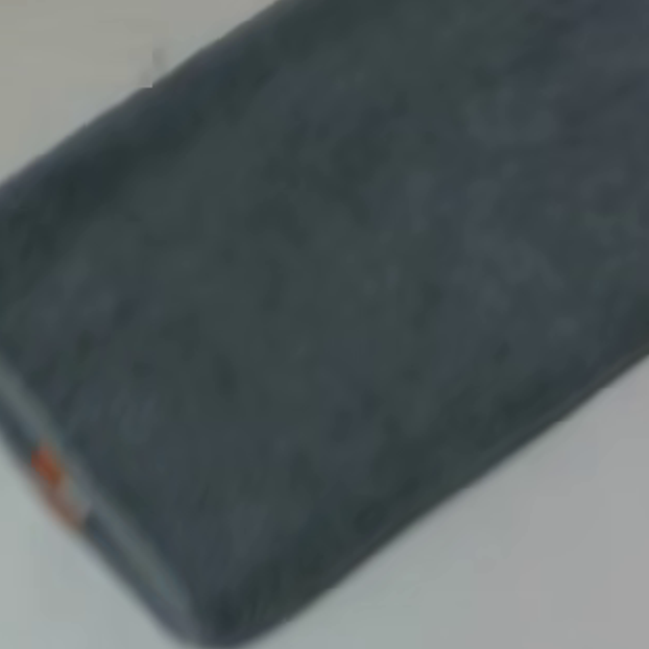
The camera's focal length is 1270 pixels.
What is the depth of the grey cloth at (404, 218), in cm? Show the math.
Actual size ≈ 18.4 cm
Opposite edges: (259, 19), (552, 420)
Size in pixels = √((552 − 259)² + (420 − 19)²) = 497 px
Distance from the camera = focal length × actual size / size in pixels = 1270 × 18.4 / 497 = 47.0 cm
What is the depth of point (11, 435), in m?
0.439
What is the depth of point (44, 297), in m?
0.443
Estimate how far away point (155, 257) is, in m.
0.447
